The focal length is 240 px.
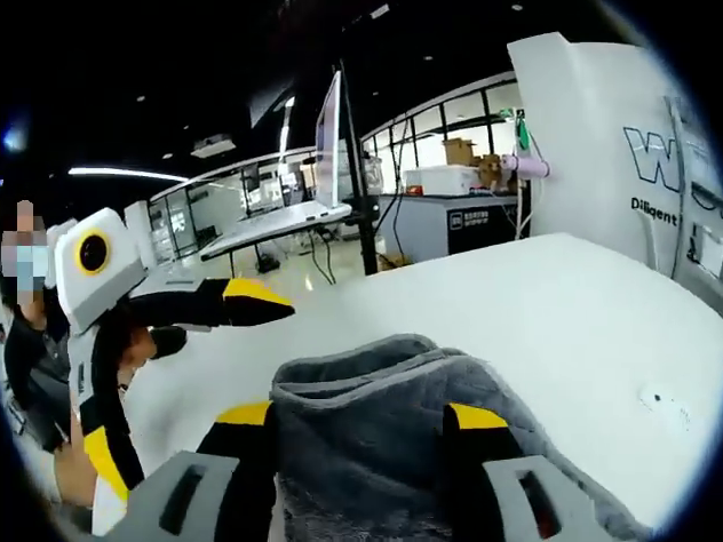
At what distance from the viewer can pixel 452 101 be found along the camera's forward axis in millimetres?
3330

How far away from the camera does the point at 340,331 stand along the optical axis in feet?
0.980

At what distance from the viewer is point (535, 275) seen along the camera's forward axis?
14.68 inches

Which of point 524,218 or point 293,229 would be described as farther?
point 524,218

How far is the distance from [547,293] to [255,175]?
3.055 meters

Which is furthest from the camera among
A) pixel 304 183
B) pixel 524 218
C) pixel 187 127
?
pixel 304 183

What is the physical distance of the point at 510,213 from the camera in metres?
2.096

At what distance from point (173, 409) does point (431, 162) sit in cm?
505.2

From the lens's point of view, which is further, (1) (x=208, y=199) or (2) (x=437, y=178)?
(1) (x=208, y=199)

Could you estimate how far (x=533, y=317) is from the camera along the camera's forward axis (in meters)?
0.258

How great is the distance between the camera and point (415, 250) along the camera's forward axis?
2372 millimetres

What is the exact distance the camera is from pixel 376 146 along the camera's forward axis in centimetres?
535.1

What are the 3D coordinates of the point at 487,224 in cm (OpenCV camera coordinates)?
(120.5, -46.5, 205.8)

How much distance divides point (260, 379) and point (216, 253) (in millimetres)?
228

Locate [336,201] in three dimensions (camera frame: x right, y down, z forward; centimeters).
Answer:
(-4.1, -11.6, 39.0)

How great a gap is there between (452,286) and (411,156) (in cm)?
512.5

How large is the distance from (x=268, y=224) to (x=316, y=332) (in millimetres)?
252

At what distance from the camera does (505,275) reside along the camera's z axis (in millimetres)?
392

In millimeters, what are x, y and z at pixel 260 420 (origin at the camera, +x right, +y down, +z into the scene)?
(-41, 59, 77)

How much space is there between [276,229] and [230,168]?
19.104 ft

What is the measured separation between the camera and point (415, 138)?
4.504 metres

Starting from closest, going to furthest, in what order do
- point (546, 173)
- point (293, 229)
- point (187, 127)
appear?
point (293, 229) → point (546, 173) → point (187, 127)

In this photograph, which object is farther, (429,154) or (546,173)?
(429,154)
